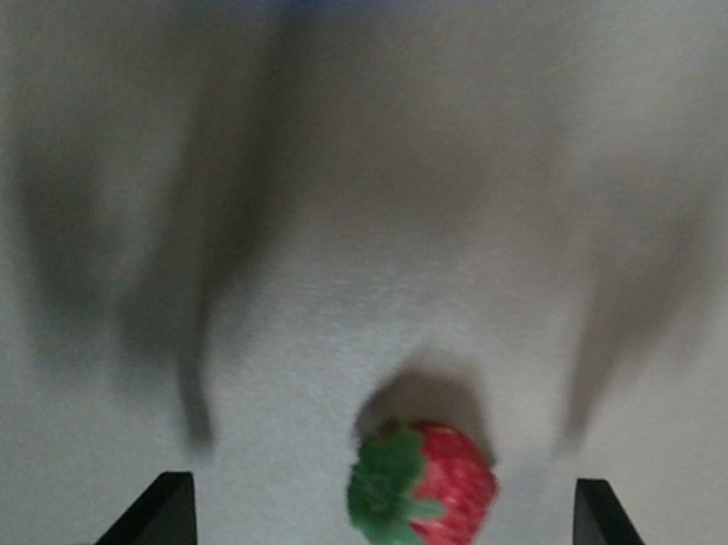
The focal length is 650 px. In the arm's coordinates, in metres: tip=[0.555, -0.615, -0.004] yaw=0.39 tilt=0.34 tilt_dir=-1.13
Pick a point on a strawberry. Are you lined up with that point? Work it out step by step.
Strawberry: at (423, 490)
Spot straight below the gripper: (385, 518)
Error right in the picture ≈ 0.010 m
Error up in the picture ≈ 0.021 m
Picture right, in the arm's axes = (cos(yaw), sin(yaw)) = (cos(0.39), sin(0.39)) = (0.925, 0.380)
Picture up, in the arm's axes = (-sin(yaw), cos(yaw)) = (-0.380, 0.925)
Move = error right × picture right + error up × picture up = 0.010 × (0.925, 0.380) + 0.021 × (-0.380, 0.925) = (0.001, 0.023) m
New position = tip + move = (0.555, -0.615) + (0.001, 0.023) = (0.556, -0.592) m
Length of the move = √(0.001² + 0.023²) = 0.023 m
Lined up (within 0.02 m)? 0.023 ≥ 0.02, so no
